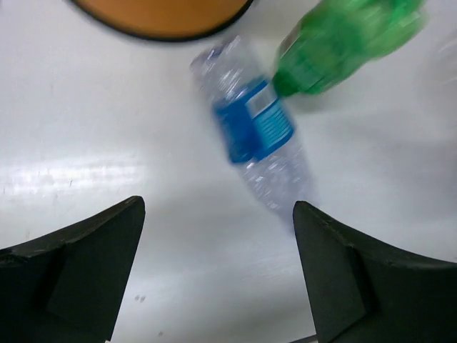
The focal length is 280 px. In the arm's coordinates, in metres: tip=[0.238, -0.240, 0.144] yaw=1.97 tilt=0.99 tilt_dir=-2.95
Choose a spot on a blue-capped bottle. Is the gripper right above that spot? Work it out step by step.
Blue-capped bottle: at (262, 143)
Spot straight below the gripper: (183, 200)
Error right in the picture ≈ 0.064 m
Error up in the picture ≈ 0.052 m
Picture right, in the arm's axes = (cos(yaw), sin(yaw)) = (cos(1.97), sin(1.97)) = (-0.389, 0.921)
Picture up, in the arm's axes = (-sin(yaw), cos(yaw)) = (-0.921, -0.389)
Move = error right × picture right + error up × picture up = 0.064 × (-0.389, 0.921) + 0.052 × (-0.921, -0.389) = (-0.073, 0.039) m
Target = tip + move = (0.238, -0.240) + (-0.073, 0.039) = (0.165, -0.201) m
Length of the move = √((-0.073)² + 0.039²) = 0.083 m
Lined up (within 0.02 m)? 0.083 ≥ 0.02, so no
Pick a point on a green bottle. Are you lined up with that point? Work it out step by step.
Green bottle: at (343, 33)
Spot straight below the gripper: (183, 200)
Error right in the picture ≈ 0.088 m
Error up in the picture ≈ 0.114 m
Picture right, in the arm's axes = (cos(yaw), sin(yaw)) = (cos(1.97), sin(1.97)) = (-0.389, 0.921)
Picture up, in the arm's axes = (-sin(yaw), cos(yaw)) = (-0.921, -0.389)
Move = error right × picture right + error up × picture up = 0.088 × (-0.389, 0.921) + 0.114 × (-0.921, -0.389) = (-0.139, 0.037) m
Target = tip + move = (0.238, -0.240) + (-0.139, 0.037) = (0.099, -0.203) m
Length of the move = √((-0.139)² + 0.037²) = 0.144 m
Lined up (within 0.02 m)? 0.144 ≥ 0.02, so no
